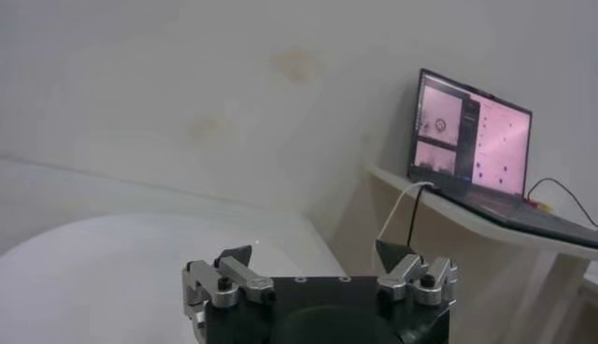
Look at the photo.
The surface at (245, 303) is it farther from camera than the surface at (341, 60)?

no

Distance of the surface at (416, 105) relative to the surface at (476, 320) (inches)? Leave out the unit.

29.3

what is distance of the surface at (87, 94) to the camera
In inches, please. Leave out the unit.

22.6

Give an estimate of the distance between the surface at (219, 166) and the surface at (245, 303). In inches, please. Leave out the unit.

21.8

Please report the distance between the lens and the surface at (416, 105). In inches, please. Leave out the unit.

27.7

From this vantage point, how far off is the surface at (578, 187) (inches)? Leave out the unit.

38.8

